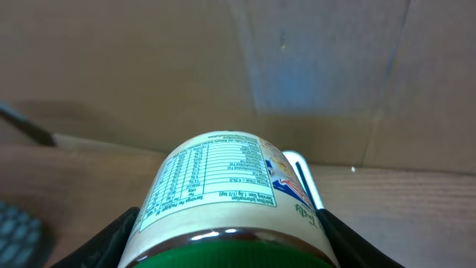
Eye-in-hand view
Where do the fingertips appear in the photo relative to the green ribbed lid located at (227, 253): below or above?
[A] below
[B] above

B

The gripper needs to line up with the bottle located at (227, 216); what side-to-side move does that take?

Left: 0.2cm.

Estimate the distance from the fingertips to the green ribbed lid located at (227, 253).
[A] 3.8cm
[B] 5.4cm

A

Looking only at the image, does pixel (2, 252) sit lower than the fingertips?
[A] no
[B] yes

B

